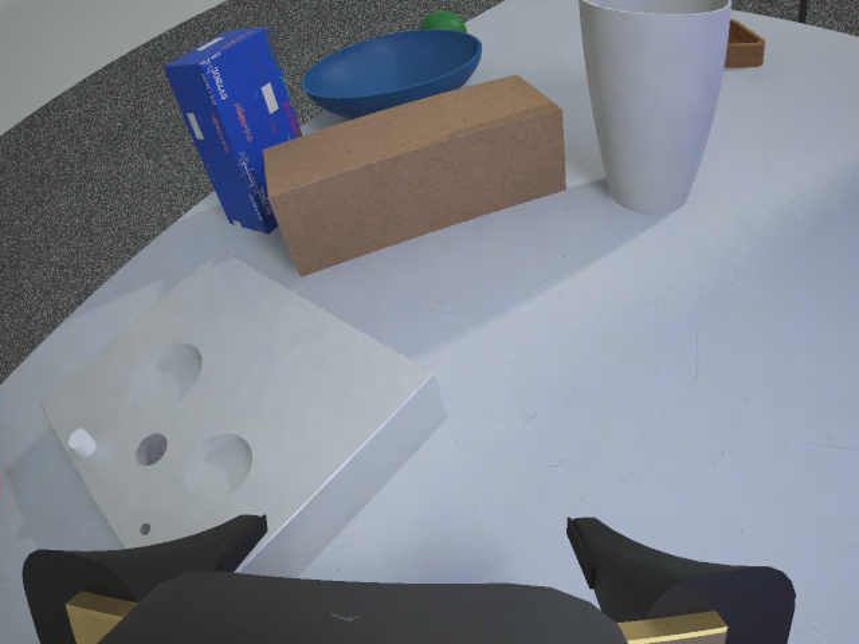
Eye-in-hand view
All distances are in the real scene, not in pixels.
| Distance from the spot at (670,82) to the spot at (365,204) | 19.8 cm |
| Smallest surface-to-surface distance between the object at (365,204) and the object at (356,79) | 5.6 cm |
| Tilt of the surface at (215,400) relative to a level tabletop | 0 deg |
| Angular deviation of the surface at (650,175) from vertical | 10 deg |
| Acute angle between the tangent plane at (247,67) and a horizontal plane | 90 deg |
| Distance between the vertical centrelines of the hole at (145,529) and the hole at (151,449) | 4.4 cm |
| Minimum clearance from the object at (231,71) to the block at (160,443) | 6.0 cm |
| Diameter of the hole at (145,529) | 0.6 cm |
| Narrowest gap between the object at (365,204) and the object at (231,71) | 0.7 cm |
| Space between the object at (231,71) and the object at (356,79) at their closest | 5.8 cm |
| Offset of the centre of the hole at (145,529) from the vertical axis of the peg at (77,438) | 7.1 cm |
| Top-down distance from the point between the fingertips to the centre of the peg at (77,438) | 20.7 cm |
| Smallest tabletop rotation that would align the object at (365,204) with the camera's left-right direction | 17 deg |
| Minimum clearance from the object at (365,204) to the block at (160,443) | 3.0 cm |
